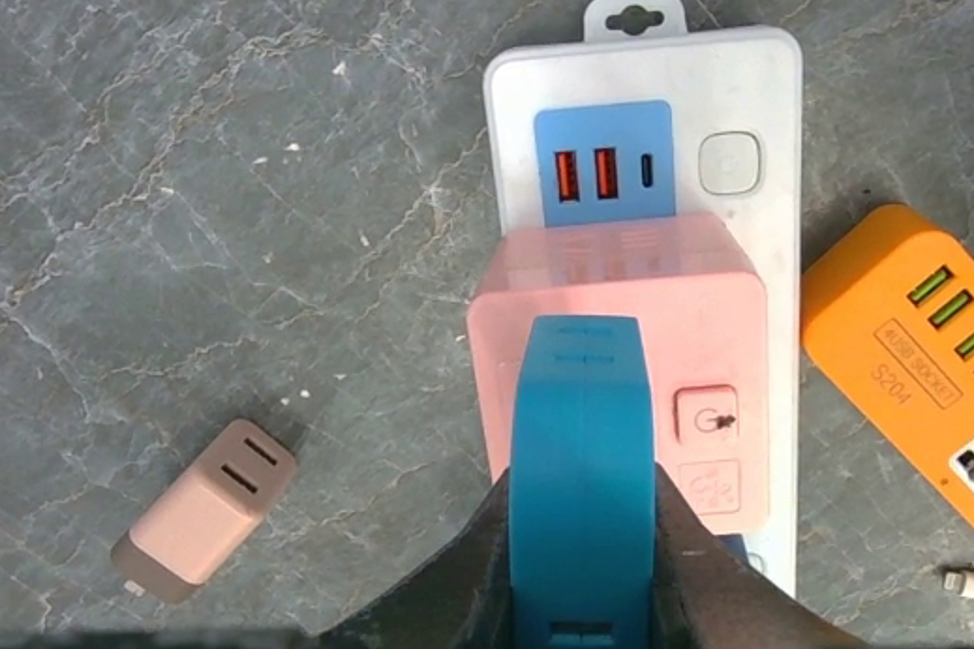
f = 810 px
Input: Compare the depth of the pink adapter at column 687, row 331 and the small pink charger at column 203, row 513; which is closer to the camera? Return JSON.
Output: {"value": "pink adapter"}
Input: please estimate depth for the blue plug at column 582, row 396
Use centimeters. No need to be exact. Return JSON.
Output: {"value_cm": 9}
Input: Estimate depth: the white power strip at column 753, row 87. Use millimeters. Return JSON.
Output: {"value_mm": 197}
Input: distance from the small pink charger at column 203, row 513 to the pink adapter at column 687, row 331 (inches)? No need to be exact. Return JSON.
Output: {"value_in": 6}
